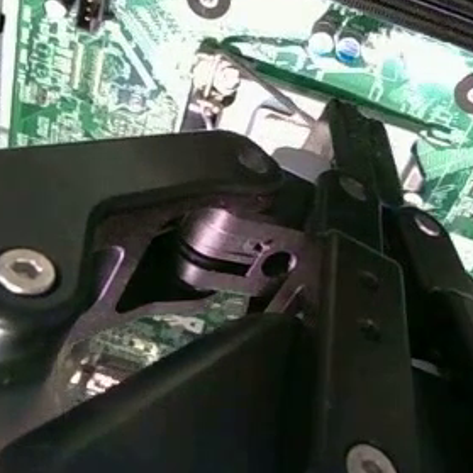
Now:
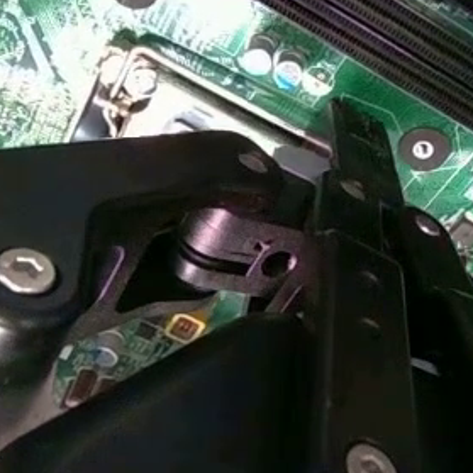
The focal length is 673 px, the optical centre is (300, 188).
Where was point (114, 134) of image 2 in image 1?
[212, 127]
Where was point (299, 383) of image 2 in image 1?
on the gripper
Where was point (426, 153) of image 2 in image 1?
out of view
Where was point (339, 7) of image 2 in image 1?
out of view
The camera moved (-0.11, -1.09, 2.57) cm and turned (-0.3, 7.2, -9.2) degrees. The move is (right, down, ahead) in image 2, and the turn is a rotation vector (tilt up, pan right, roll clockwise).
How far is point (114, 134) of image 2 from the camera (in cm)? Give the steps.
In image 1: (212, 127)
Lens distortion: small
Without the rotation = (212, 127) rotated by (0.3, -7.2, 9.2) degrees = (136, 101)
Parallax in y = 101 - 134 = -33 px
Pixels from centre = 101 - 188 = -87 px
Depth = (focal length · move down - pixels from centre · move ahead) / parallax = (673 · (-1.09) - (-87) · 2.57) / (-33) = (-733.57 - (-223.59)) / (-33) = -509.98 / (-33) = 15.5 cm
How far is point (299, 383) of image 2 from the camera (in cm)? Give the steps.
In image 1: it moves with the camera, so can't triangulate
Depth ≈ 7.6 cm
